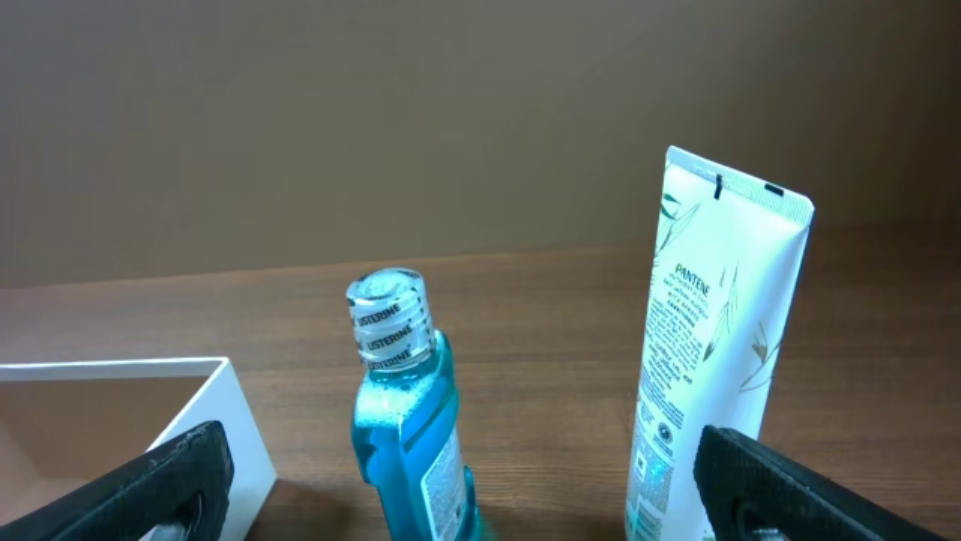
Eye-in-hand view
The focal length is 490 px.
Looking at this frame, how far are the fingertips from the white tube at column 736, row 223, in cm? Tell me briefly.
About 11.2 cm from the white tube.
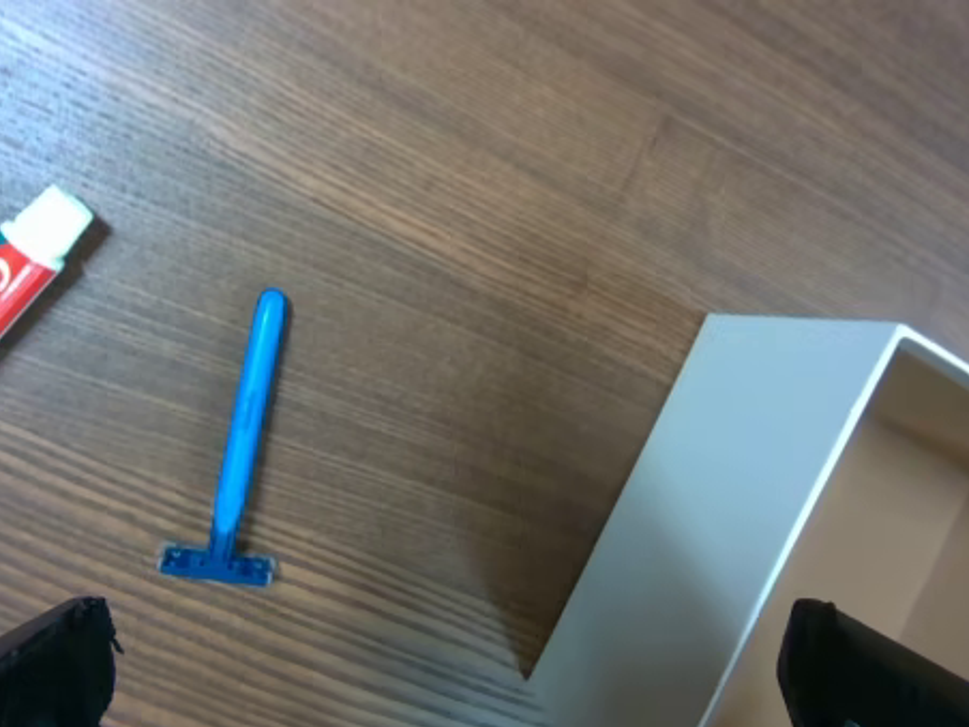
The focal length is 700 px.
Looking at this frame, how far are the fingertips from the blue razor, in cm? Tell me briefly.
About 19.1 cm from the blue razor.
